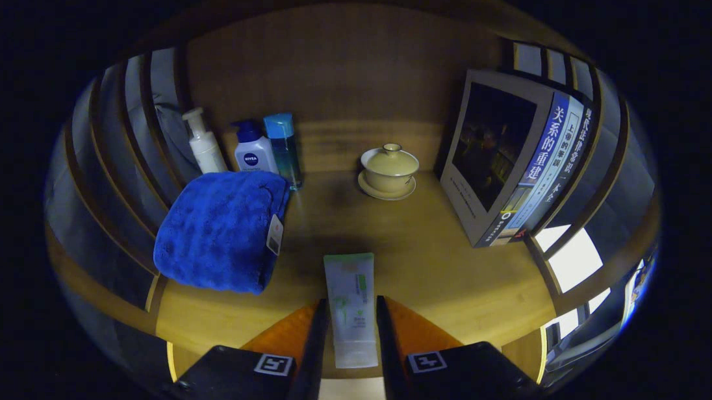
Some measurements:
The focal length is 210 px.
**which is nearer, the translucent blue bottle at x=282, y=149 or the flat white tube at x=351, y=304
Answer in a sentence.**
The nearer one is the flat white tube.

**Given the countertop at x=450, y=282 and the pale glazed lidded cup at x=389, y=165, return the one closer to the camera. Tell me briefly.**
The countertop, by the look of it.

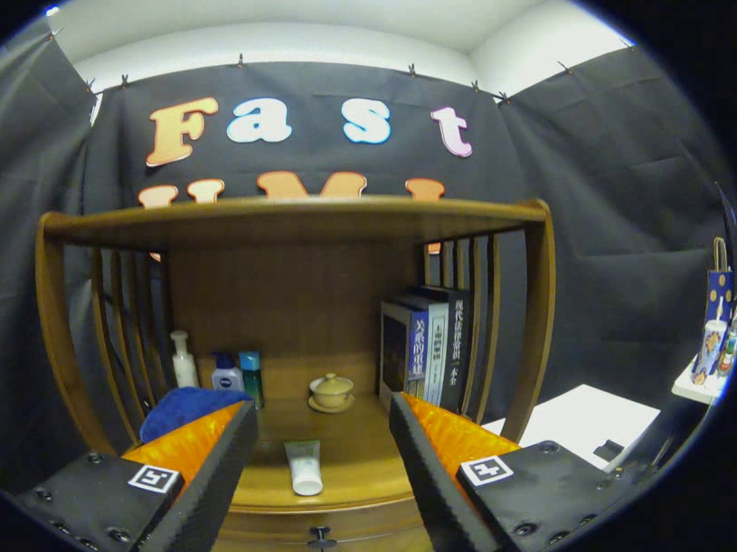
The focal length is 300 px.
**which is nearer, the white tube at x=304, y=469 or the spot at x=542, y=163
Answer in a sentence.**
The nearer one is the white tube at x=304, y=469.

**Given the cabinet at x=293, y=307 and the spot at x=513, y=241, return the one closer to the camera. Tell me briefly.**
The cabinet at x=293, y=307, by the look of it.

